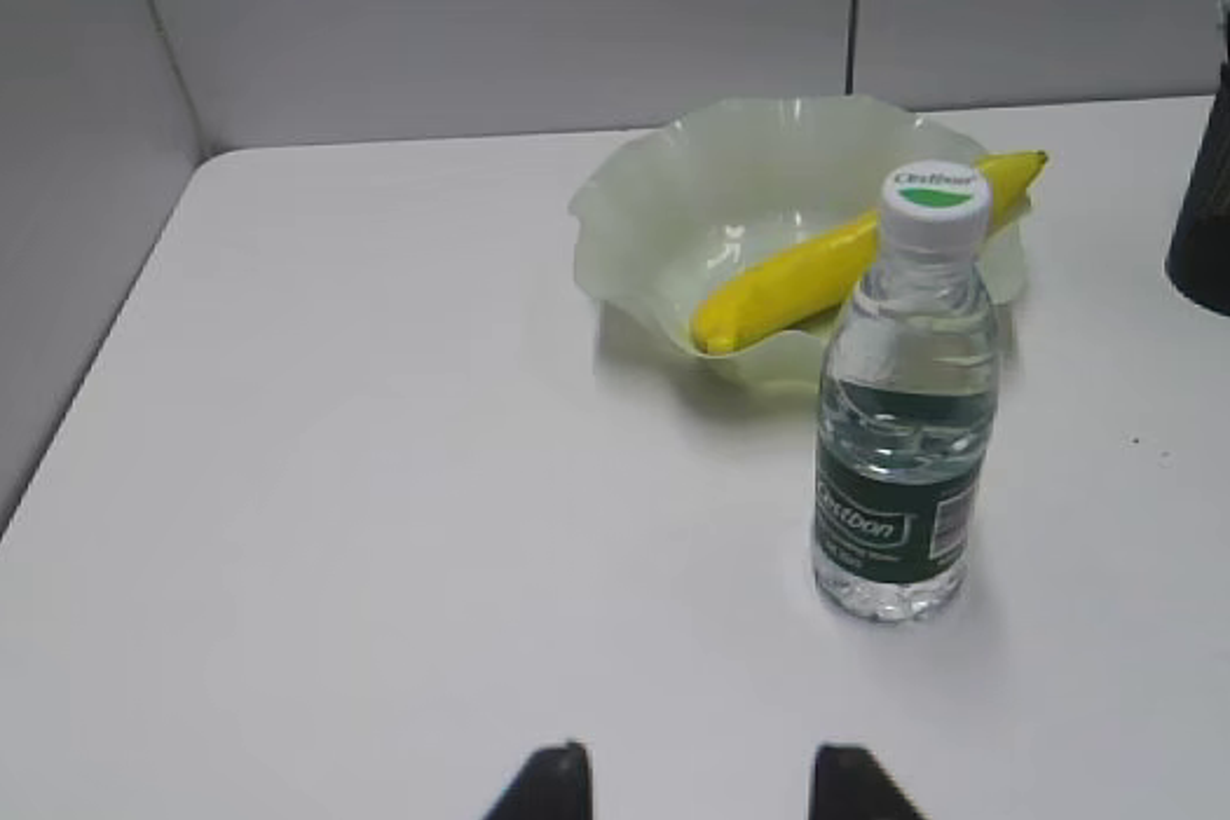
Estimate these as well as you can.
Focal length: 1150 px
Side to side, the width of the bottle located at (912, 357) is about 5.4 centimeters.
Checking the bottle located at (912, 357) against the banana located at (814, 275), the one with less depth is the bottle.
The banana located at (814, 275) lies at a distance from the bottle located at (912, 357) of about 19.9 centimeters.
